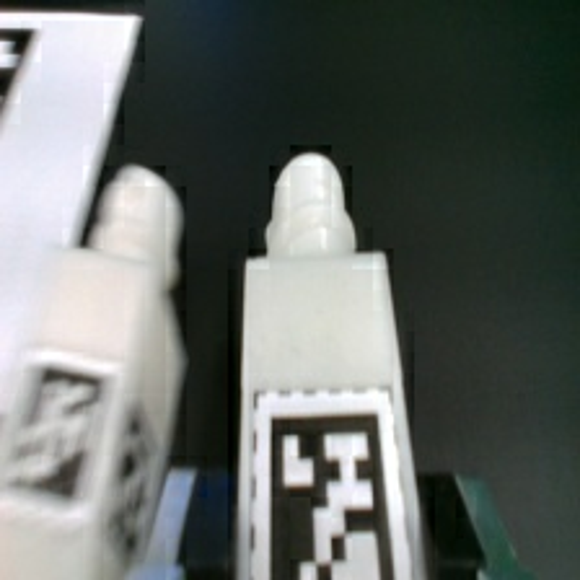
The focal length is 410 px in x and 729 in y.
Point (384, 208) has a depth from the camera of 157 mm.
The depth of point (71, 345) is 92 mm.
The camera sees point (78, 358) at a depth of 91 mm.
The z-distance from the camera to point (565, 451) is 123 mm.
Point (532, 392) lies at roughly 129 mm from the camera.
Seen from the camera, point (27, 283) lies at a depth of 147 mm.
